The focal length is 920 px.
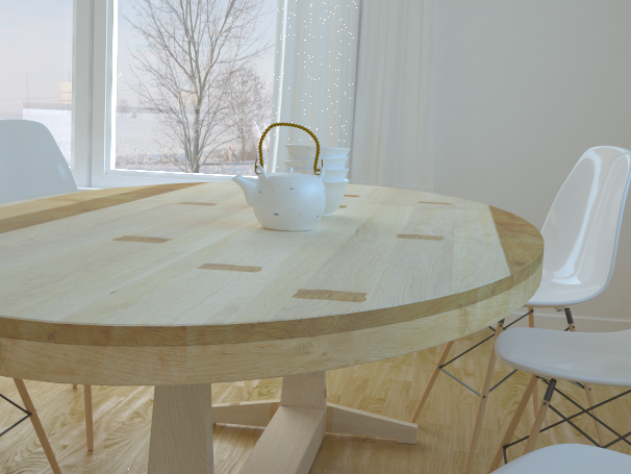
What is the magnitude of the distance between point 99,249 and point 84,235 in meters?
0.16

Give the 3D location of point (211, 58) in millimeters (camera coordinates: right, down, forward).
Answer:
(-503, -865, 4467)

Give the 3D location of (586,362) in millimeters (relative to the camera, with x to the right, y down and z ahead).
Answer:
(591, 272, 2004)

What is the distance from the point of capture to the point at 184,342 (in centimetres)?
100

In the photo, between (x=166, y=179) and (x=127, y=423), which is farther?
(x=166, y=179)

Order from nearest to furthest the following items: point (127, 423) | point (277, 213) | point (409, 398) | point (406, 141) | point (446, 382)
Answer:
point (277, 213), point (127, 423), point (409, 398), point (446, 382), point (406, 141)

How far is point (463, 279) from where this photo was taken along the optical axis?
4.40 ft

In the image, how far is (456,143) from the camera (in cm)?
424

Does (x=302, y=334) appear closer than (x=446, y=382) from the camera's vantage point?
Yes

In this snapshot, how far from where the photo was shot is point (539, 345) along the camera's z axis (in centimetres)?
208

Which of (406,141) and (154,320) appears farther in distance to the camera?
(406,141)

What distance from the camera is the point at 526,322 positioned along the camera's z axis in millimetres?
4289

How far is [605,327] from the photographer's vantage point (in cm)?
424

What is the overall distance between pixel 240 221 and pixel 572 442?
4.72ft

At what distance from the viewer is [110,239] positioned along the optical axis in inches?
63.1

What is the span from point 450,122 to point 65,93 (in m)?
1.92

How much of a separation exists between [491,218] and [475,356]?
5.46 feet

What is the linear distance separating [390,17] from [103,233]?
9.03ft

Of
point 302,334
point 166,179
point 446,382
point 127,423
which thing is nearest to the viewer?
point 302,334

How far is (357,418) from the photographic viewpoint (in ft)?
9.02

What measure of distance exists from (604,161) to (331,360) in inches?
75.1

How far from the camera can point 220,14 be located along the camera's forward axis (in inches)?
175

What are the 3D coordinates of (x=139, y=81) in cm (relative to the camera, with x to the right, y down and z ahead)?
(-87, -76, 454)
